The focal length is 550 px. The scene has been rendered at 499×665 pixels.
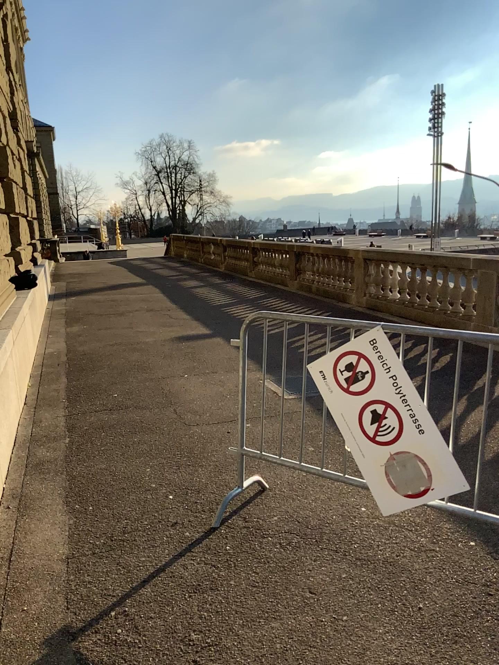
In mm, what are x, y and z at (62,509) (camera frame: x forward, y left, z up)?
(3074, 1047, -1036)

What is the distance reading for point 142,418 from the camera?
4.48 meters

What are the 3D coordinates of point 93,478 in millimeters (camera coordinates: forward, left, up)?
(3449, 978, -965)

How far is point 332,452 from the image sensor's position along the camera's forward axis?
384 centimetres

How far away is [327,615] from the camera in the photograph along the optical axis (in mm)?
2250

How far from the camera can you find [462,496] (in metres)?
2.56

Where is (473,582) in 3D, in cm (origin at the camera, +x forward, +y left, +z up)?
(245, -101, -115)

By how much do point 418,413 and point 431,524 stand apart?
2.59 ft

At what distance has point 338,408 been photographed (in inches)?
105

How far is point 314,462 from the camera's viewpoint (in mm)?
3689

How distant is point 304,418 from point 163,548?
189cm

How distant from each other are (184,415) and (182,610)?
7.63 feet

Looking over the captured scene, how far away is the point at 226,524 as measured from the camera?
290 centimetres

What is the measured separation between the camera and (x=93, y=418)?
4477 mm

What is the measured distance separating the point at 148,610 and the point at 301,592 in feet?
2.16

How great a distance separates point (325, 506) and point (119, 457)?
1475mm

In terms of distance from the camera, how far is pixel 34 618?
222 centimetres

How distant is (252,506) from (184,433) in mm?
1201
